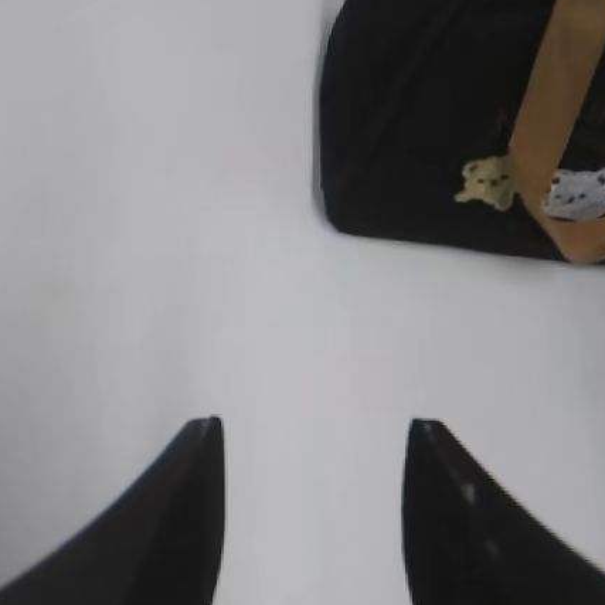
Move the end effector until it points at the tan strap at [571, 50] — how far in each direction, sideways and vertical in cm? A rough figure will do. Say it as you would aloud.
Right by eleven centimetres, up by six centimetres

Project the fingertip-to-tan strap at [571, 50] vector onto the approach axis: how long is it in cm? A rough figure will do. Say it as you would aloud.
Twenty-one centimetres

